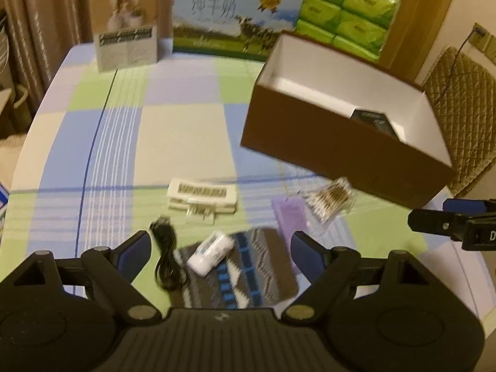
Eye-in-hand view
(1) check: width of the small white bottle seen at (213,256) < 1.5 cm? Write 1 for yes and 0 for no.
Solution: 0
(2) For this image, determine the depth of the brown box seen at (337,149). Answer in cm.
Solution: 35.7
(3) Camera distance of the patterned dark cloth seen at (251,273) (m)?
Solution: 0.277
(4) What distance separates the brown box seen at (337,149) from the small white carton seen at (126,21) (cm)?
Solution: 44.4
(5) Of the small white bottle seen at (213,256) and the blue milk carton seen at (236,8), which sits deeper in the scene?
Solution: blue milk carton
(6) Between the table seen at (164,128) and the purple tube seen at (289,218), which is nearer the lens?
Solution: purple tube
